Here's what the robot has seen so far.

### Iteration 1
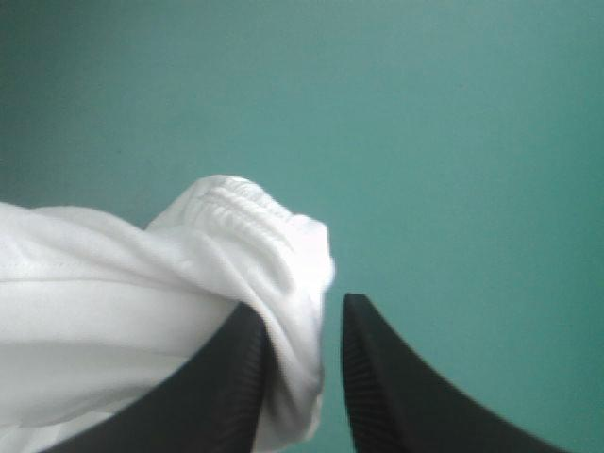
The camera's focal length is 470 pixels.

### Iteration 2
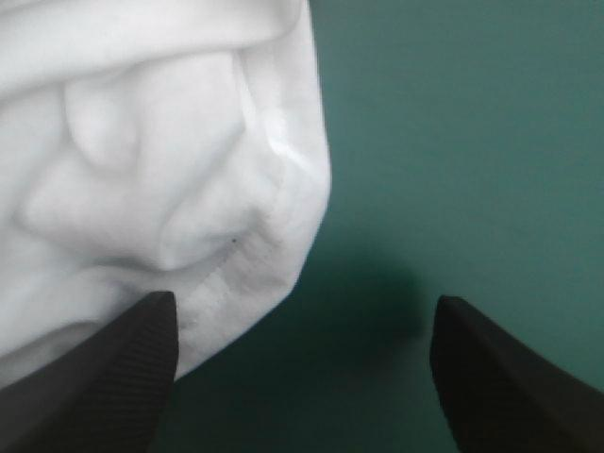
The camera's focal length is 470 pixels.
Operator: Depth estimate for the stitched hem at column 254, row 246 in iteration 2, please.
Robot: 4.7 inches

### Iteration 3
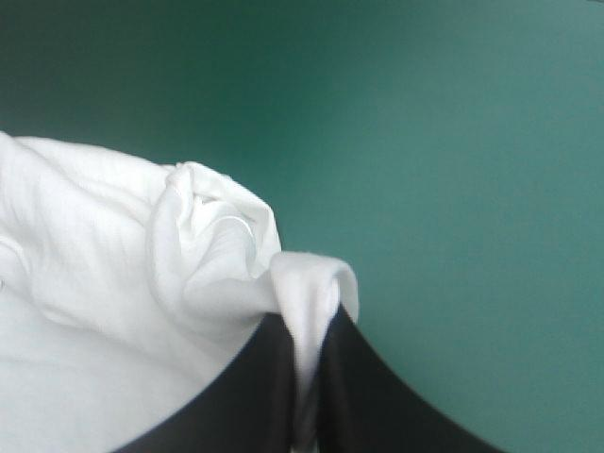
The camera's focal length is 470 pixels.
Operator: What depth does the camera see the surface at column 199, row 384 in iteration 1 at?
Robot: 3.0 inches
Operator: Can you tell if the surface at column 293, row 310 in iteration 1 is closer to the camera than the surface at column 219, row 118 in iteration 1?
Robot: yes

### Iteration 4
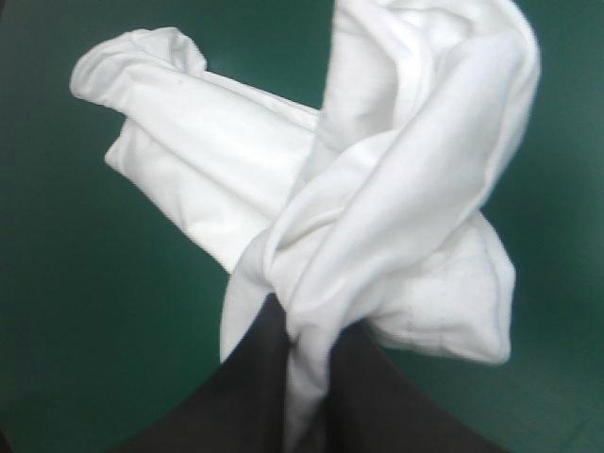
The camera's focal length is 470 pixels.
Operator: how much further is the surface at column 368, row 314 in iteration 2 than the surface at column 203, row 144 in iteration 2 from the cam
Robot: 1.0 inches
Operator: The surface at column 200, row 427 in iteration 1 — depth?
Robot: 2.5 inches
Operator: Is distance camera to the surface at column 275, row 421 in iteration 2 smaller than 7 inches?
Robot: yes
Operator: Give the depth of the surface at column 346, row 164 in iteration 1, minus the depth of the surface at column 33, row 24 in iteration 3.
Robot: -1.8 inches
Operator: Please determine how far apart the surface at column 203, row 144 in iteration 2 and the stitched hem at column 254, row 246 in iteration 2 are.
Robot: 1.2 inches
